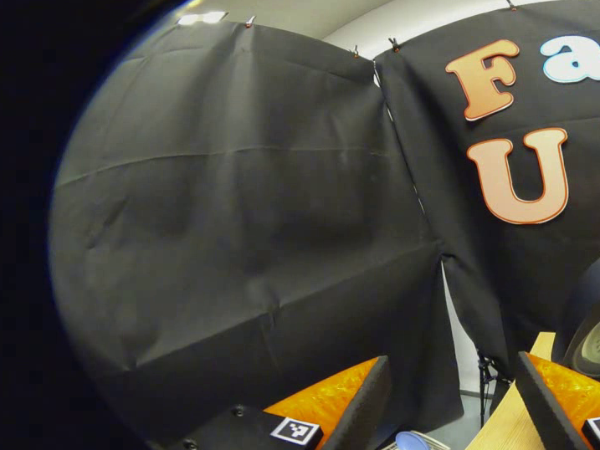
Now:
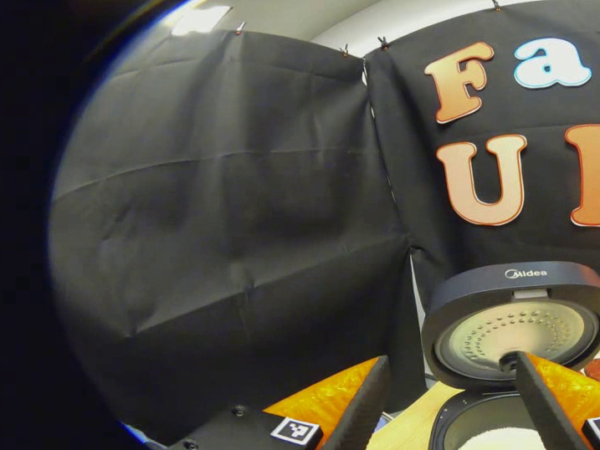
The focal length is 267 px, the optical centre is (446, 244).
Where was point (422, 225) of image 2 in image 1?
[454, 230]
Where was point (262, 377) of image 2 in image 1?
hidden
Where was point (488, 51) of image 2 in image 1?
[512, 48]
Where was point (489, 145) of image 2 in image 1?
[527, 139]
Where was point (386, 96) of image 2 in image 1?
[402, 98]
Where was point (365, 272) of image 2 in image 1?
[401, 284]
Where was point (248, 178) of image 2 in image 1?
[266, 177]
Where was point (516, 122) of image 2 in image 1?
[551, 116]
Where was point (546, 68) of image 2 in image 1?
[574, 63]
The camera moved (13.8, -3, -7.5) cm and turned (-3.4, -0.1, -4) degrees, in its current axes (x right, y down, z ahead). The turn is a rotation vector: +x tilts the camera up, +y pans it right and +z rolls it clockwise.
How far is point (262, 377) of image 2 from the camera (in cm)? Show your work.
Same point in image 1: hidden, so can't triangulate
Estimated depth ≈ 55.5 cm
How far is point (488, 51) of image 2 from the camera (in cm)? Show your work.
Same point in image 1: (512, 48)
Lens distortion: too large to triangulate
Estimated depth ≈ 71.2 cm
